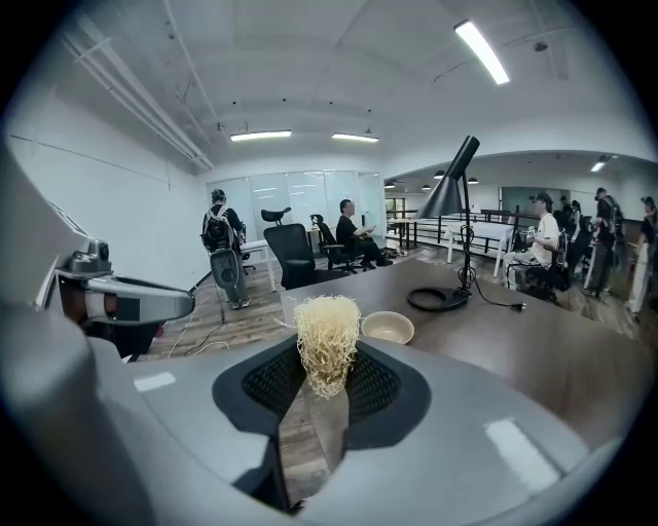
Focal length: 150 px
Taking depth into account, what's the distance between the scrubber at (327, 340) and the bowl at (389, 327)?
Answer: 0.34 m
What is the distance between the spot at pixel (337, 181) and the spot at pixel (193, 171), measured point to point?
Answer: 3.84 m
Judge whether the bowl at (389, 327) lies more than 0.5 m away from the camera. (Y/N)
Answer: N
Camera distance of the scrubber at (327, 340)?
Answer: 0.07 m
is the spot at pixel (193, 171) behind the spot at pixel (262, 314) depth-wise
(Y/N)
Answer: Y
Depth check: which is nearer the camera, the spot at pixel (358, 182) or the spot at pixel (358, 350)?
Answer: The spot at pixel (358, 350)
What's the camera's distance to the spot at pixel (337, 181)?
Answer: 4.17 m
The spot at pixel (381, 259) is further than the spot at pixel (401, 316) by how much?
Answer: 2.17 m
